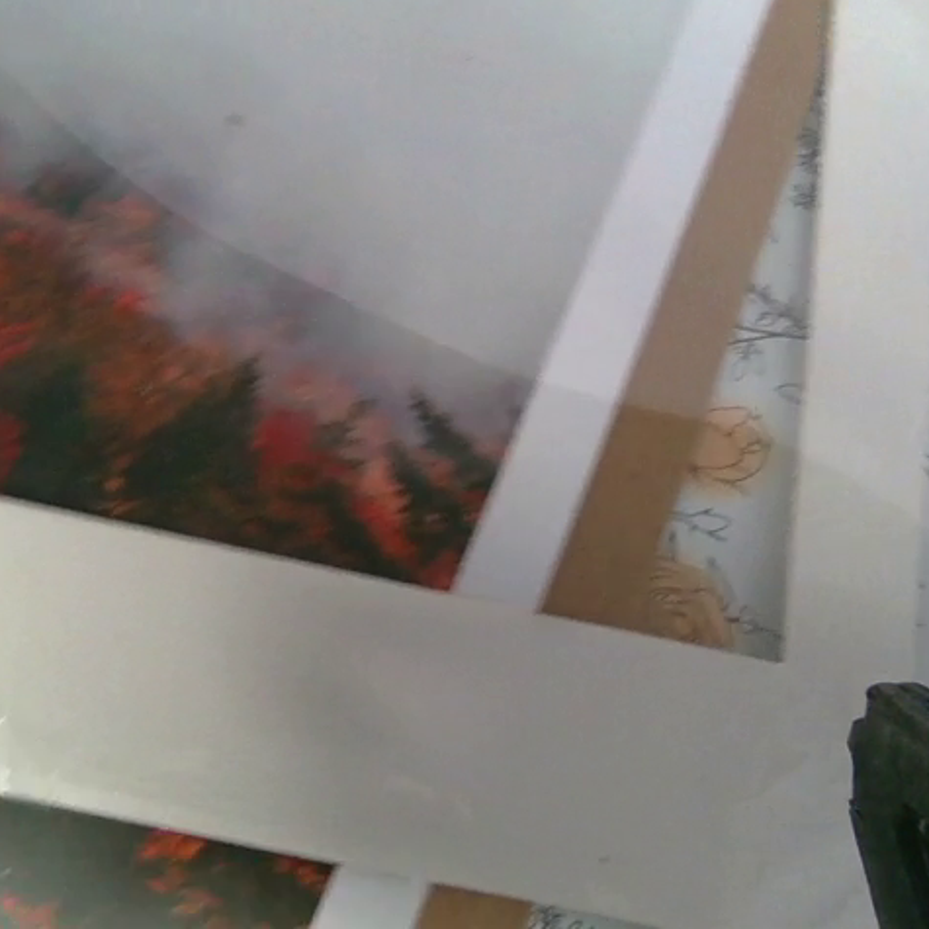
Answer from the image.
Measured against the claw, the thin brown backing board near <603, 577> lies right.
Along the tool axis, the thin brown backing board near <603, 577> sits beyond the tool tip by 6.8 cm.
